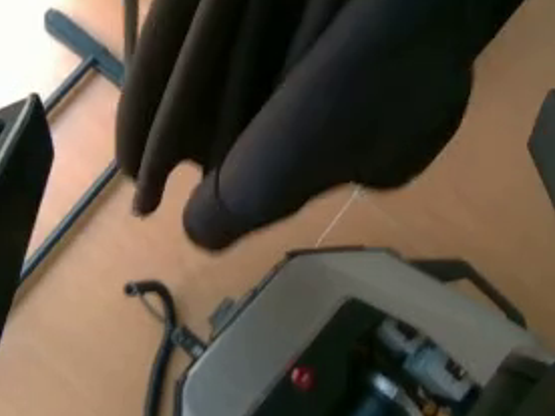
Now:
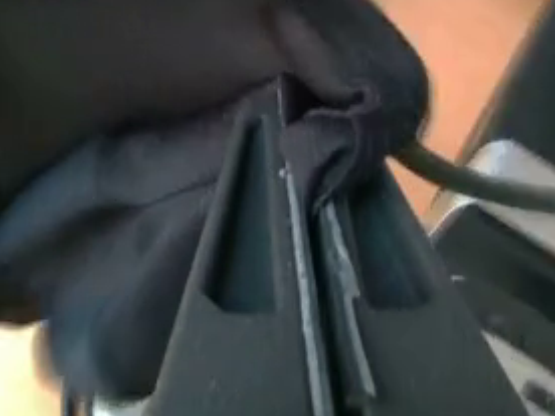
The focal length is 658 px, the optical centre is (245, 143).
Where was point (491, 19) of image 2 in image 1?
out of view
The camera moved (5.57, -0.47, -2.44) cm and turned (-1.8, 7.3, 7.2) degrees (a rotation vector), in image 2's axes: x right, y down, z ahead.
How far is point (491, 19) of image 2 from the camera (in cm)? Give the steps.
In image 1: out of view, so can't triangulate
Depth by eye ≈ 146.8 cm
